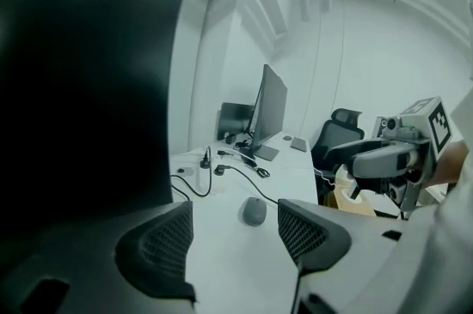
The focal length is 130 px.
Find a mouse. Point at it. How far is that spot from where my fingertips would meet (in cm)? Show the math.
Where the fingertips would meet: pixel (247, 199), depth ≈ 11.0 cm
Mouse: pixel (253, 210), depth ≈ 30.5 cm
Ahead = object depth - fingertip depth = 30.5 - 11.0 = 19.5 cm
Right of the fingertips ≈ 3.0 cm
Down from the fingertips ≈ 12.8 cm
Straight-line distance = √(ahead² + right² + down²) = √(19.5² + 3.0² + 12.8²) = 23.5 cm
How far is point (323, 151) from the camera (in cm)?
118.5
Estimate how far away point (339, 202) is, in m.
0.942
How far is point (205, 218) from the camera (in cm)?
28.5
